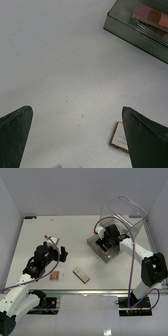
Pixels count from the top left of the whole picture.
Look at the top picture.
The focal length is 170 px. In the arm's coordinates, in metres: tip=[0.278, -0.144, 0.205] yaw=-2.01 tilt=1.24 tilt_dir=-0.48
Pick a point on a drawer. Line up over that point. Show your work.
Drawer: at (148, 50)
Going straight down, the gripper lands at: (67, 132)
Offset right in the picture ≈ 0.185 m
Offset up in the picture ≈ 0.193 m
Picture right, in the arm's axes = (cos(yaw), sin(yaw)) = (cos(-2.01), sin(-2.01)) = (-0.425, -0.905)
Picture up, in the arm's axes = (-sin(yaw), cos(yaw)) = (0.905, -0.425)
Move = offset right * picture right + offset up * picture up = 0.185 * (-0.425, -0.905) + 0.193 * (0.905, -0.425) = (0.096, -0.249) m
Target = tip + move = (0.278, -0.144) + (0.096, -0.249) = (0.374, -0.393) m
Distance to move = sqrt(0.096^2 + (-0.249)^2) = 0.267 m
Already lined up (within 0.02 m)? 0.267 >= 0.02, so no
